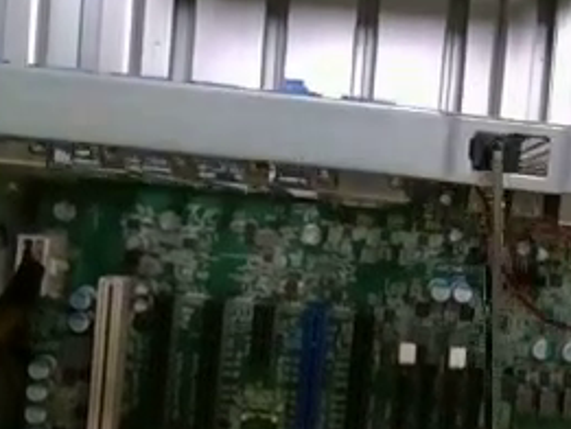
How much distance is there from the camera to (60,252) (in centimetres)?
36.9

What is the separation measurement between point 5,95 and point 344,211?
0.17 metres

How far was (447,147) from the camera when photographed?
0.689 feet

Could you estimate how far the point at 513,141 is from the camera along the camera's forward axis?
8.23 inches

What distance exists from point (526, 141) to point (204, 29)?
0.21m

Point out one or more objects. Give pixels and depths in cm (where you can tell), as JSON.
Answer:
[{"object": "ram", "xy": [493, 419]}, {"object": "motherboard", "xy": [381, 290], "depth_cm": 35.9}]

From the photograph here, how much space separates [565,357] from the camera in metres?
0.34

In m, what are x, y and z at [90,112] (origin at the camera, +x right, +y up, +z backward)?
(-0.045, 0.024, -0.216)

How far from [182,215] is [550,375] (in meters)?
0.17

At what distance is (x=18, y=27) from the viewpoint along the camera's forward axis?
1.290 feet

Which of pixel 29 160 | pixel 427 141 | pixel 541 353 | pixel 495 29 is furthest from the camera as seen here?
pixel 495 29

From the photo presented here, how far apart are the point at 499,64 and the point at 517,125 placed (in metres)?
0.18

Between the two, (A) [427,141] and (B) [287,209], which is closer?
(A) [427,141]

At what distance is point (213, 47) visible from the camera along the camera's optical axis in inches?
15.27

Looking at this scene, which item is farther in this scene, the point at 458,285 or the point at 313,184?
the point at 458,285

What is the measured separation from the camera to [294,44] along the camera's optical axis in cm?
38.5

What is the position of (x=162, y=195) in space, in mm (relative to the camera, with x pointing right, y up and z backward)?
(-49, 7, -366)

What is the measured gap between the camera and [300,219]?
363mm
